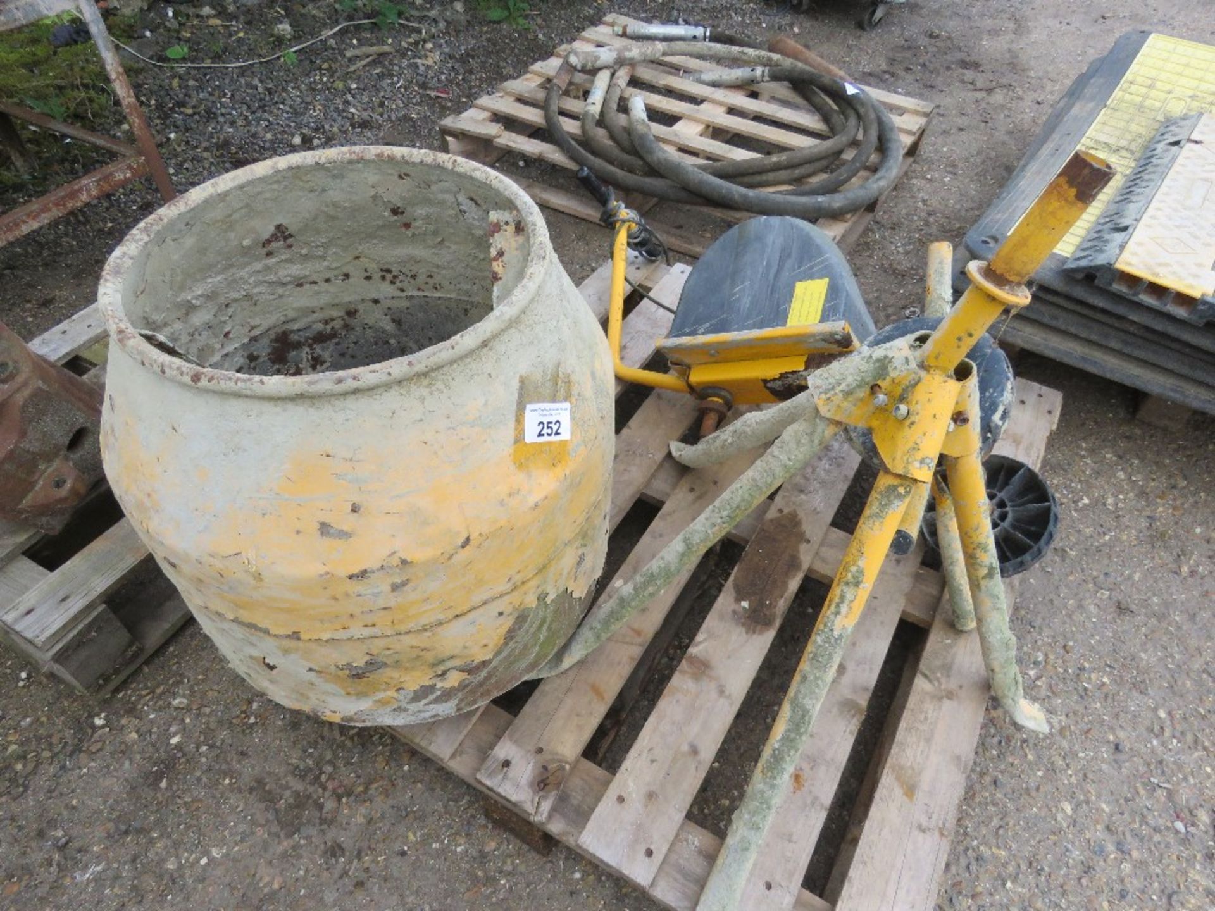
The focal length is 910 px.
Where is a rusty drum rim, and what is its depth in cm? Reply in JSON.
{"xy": [319, 379], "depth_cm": 89.5}
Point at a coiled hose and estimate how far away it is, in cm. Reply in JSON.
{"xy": [729, 178], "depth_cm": 198.4}
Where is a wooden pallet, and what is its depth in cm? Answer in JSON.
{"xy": [686, 135], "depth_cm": 213.2}
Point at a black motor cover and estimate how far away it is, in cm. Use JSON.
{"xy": [767, 281], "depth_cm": 146.1}
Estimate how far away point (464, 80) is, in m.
2.682
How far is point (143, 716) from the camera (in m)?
1.397
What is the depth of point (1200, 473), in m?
1.729
